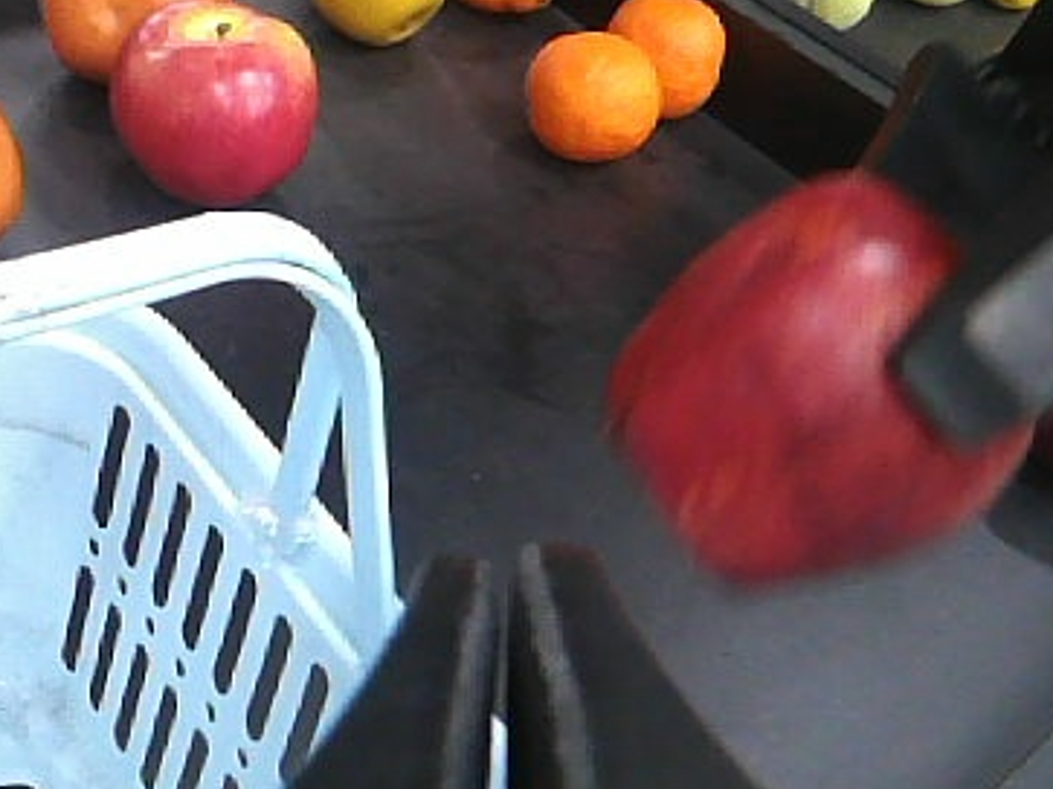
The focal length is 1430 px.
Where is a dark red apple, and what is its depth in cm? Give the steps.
Position in the image: (767, 424)
Opposite edges: (718, 241), (918, 540)
Size in the image = √((918 − 718)² + (540 − 241)²) = 360 px
Actual size ≈ 7.8 cm
Depth = focal length × actual size ÷ size in the image = 1430 × 7.8 ÷ 360 = 31.0 cm
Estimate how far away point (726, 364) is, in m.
0.31
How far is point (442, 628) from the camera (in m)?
0.10
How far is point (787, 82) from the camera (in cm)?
84.1
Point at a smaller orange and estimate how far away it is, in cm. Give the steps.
Position in the image: (593, 91)
Opposite edges: (526, 97), (659, 97)
Size in the image = 659 − 526 = 133 px
Actual size ≈ 7.2 cm
Depth = focal length × actual size ÷ size in the image = 1430 × 7.2 ÷ 133 = 77.4 cm
